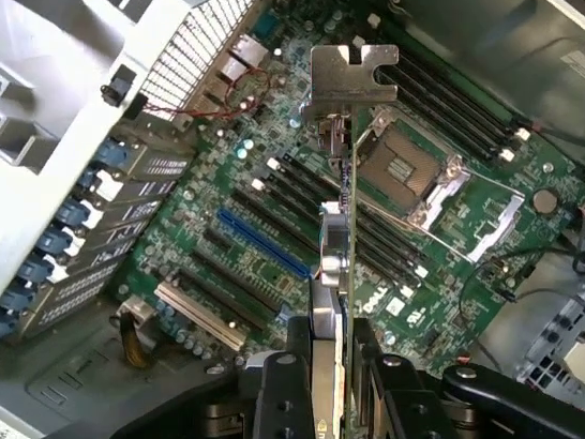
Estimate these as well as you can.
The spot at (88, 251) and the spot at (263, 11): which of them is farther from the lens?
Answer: The spot at (263, 11)
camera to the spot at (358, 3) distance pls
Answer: 33 cm
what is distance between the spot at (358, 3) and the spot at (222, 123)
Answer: 15 cm
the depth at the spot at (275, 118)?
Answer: 35 cm
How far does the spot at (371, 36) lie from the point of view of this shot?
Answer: 33 cm
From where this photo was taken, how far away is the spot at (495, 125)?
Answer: 34 cm
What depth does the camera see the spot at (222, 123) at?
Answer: 35 cm
